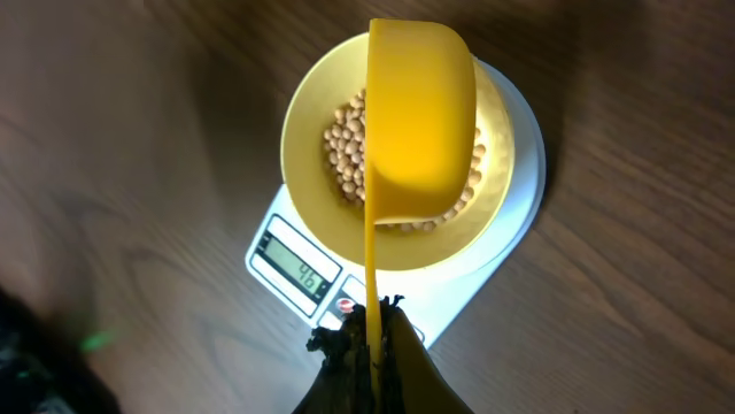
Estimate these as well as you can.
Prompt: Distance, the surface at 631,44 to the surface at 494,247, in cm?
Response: My estimate is 14.1 cm.

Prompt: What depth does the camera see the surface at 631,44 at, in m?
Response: Around 0.212 m.

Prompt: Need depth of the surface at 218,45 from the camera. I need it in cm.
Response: Estimated at 30.1 cm.

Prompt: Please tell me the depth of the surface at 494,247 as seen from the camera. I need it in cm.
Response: I'd say 21.6 cm.

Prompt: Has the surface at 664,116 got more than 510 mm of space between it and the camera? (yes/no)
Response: no

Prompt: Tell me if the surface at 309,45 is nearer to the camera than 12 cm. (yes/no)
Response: no

